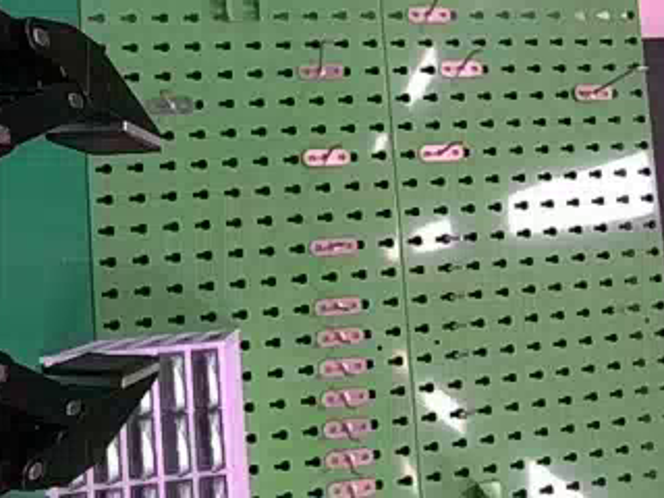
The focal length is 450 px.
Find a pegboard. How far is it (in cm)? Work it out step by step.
Pixel: (467, 229)
Opposite edges: (94, 249), (662, 249)
Apparent size = 662 − 94 = 568 px
Actual size ≈ 98.8 cm
Distance from the camera = focal length × actual size ÷ apparent size = 450 × 98.8 ÷ 568 = 78.3 cm
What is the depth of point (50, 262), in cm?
58.9
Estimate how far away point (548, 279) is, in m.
0.791
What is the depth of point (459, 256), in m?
0.772
